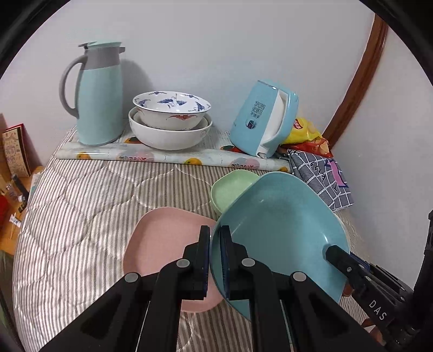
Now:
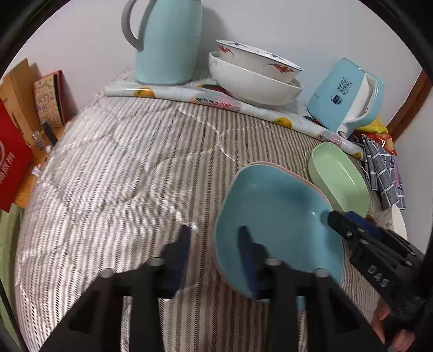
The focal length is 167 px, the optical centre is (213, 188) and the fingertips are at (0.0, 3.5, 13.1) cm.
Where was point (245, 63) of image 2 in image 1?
[153, 120]
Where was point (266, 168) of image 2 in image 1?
[159, 211]
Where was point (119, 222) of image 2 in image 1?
[75, 258]
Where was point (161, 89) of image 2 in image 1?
[94, 153]
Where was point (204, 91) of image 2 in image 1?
[125, 149]
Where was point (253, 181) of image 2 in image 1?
[153, 222]
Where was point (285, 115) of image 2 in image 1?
[195, 155]
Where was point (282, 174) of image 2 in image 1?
[173, 213]
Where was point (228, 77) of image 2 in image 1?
[141, 135]
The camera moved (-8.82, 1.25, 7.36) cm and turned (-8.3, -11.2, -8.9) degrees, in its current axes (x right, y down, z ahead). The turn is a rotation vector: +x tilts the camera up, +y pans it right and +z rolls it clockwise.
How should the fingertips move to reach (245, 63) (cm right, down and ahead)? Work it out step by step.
In image 1: (153, 120)
Lens distortion: too large to triangulate
Depth by eye: about 20.7 cm
Right of the camera: about 5.1 cm
Down from the camera: about -19.8 cm
From the fingertips = (right, down, depth) - fingertips = (5.1, -19.8, 20.7) - (0.0, 3.5, 13.1) = (5.1, -23.3, 7.6) cm
If I closed now, would that point be between the fingertips? no
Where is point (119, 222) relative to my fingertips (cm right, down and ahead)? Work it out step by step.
In image 1: (75, 258)
Lens distortion: too large to triangulate
Depth by eye: about 14.1 cm
Right of the camera: about -9.2 cm
Down from the camera: about 3.3 cm
From the fingertips = (right, down, depth) - fingertips = (-9.2, 3.3, 14.1) - (0.0, 3.5, 13.1) = (-9.2, -0.2, 1.0) cm
If I closed now, would that point be between the fingertips? no
